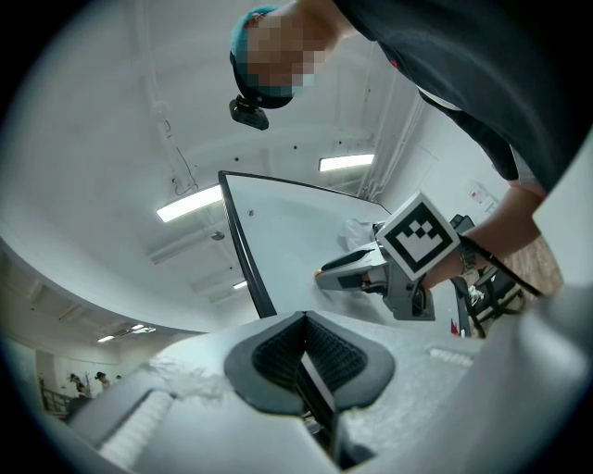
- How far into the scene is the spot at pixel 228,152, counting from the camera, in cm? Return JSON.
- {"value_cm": 190.7}
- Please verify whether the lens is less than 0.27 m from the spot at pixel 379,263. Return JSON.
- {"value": true}
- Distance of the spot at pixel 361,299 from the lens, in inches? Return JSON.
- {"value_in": 9.4}
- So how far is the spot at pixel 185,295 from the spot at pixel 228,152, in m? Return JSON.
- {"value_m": 4.041}
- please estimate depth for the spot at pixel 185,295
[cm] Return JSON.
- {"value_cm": 329.9}
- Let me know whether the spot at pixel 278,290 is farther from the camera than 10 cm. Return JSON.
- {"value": true}
